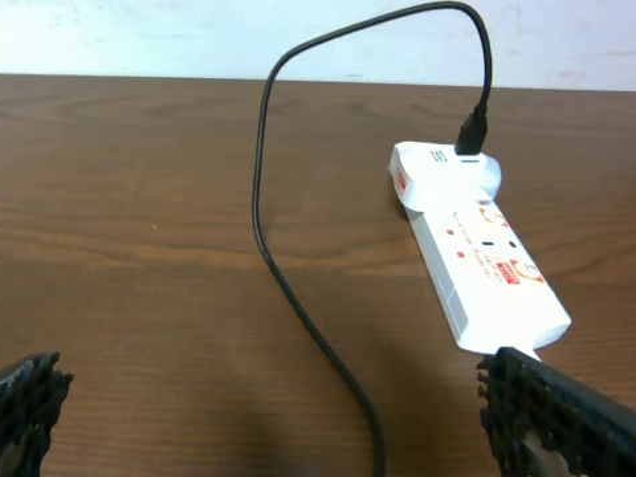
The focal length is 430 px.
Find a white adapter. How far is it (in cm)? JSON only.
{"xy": [504, 312], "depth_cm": 23.5}
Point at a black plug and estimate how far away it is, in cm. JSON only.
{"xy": [475, 126], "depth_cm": 29.7}
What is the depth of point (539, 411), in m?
0.07
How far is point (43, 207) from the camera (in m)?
0.35
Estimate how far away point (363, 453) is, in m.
0.20
